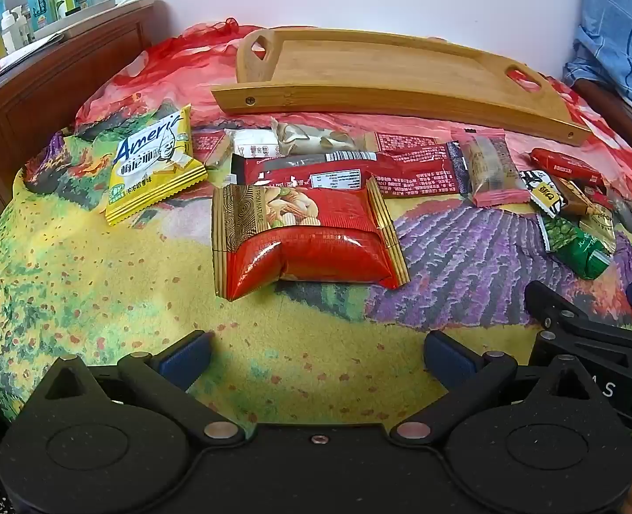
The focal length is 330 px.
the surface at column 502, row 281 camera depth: 16cm
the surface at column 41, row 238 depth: 18cm
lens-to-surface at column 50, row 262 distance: 17cm
